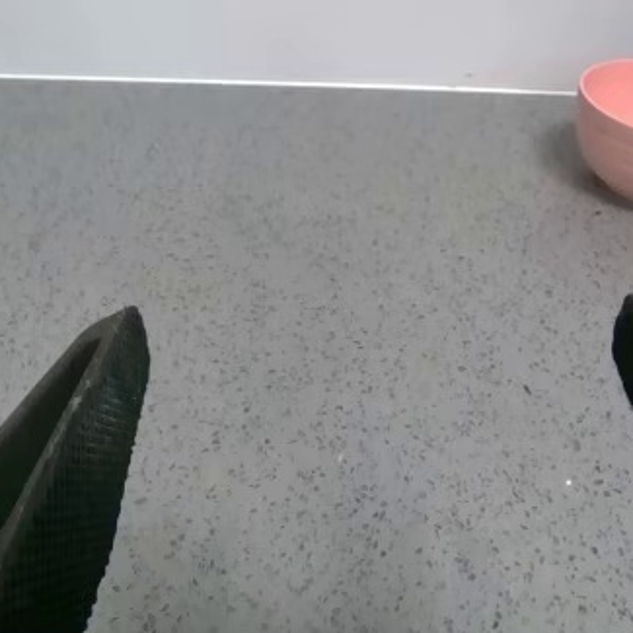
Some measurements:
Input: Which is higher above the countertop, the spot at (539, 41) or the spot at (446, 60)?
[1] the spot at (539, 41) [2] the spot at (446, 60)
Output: [1]
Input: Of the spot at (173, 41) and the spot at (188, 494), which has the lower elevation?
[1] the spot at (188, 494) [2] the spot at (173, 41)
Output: [1]
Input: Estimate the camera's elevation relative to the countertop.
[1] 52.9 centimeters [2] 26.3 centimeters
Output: [2]
